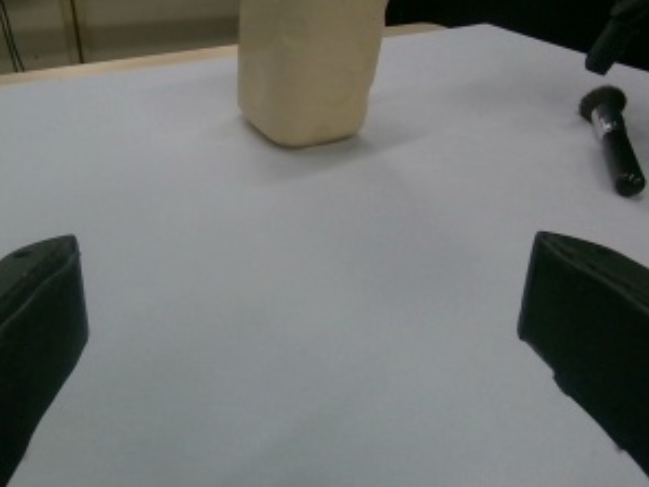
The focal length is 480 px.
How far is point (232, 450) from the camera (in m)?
0.164
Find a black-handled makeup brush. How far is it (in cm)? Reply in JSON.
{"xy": [603, 104], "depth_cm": 40.4}
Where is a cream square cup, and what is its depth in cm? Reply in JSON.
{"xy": [311, 25], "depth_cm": 28.7}
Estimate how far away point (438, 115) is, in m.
0.411
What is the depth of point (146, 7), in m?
1.499
